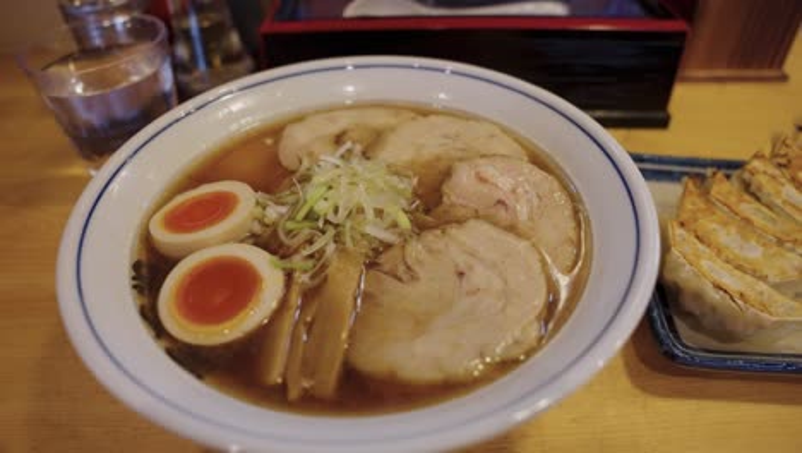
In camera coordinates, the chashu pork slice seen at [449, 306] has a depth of 0.279 m.
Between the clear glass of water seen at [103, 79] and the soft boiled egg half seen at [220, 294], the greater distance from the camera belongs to the clear glass of water.
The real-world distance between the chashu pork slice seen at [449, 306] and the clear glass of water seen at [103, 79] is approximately 0.245 m.
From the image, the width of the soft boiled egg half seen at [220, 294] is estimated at 0.048 m.
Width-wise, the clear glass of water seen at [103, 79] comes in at 0.070 m.
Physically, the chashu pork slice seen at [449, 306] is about 0.076 m in length.
